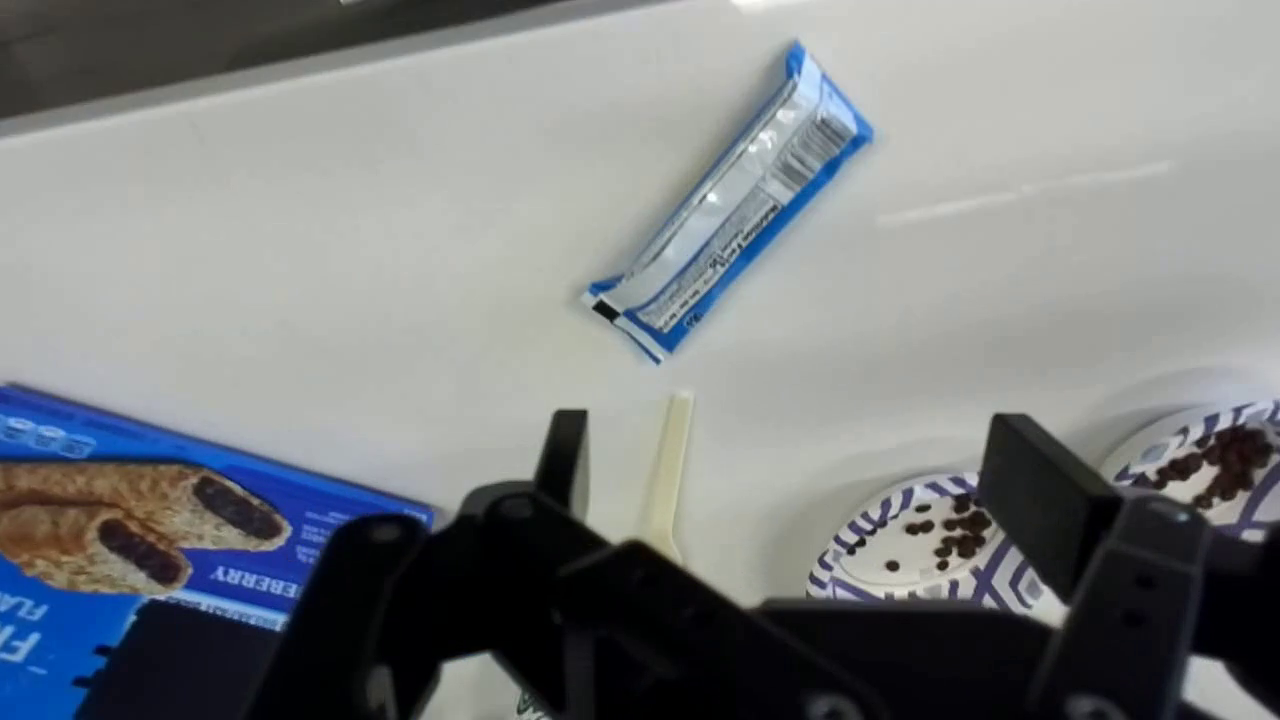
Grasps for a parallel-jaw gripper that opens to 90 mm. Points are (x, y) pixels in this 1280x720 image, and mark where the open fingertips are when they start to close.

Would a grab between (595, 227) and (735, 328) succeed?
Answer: Yes

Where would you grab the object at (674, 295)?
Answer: [[661, 176], [770, 262]]

